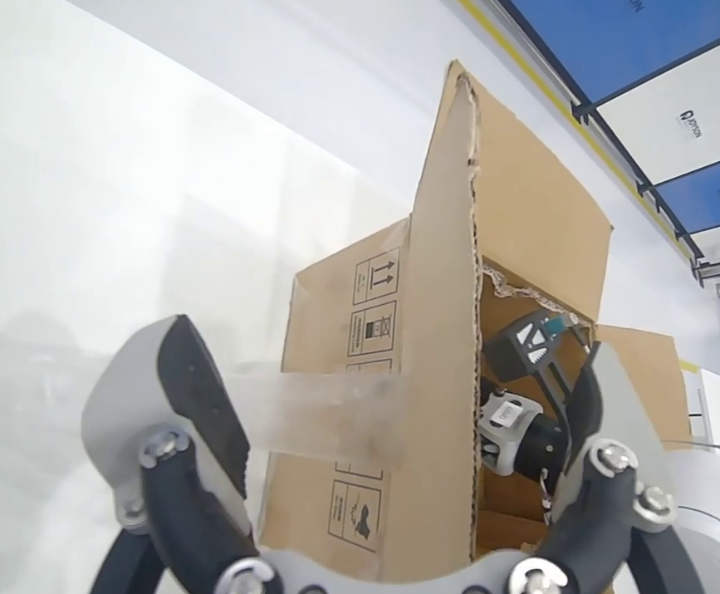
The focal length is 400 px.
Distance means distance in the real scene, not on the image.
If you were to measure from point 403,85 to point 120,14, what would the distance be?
0.962 meters

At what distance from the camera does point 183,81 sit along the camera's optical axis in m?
0.366

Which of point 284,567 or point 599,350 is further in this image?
point 599,350

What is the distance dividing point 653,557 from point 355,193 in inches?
17.23

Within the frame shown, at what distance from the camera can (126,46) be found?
0.342 meters

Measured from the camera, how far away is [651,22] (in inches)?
81.49

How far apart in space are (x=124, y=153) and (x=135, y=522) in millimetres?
321

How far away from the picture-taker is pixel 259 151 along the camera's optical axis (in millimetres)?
400

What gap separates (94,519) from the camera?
260mm

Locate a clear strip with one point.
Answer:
(330, 420)

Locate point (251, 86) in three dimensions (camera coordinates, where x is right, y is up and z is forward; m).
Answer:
(-0.301, 0.584, 1.158)

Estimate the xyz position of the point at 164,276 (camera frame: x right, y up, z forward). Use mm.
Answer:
(-153, 16, 323)

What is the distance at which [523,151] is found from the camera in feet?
1.095

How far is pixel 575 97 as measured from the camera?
263.4 centimetres

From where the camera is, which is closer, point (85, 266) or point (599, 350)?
point (599, 350)

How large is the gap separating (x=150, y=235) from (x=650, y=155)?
3.852m

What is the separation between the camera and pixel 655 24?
2.081 m
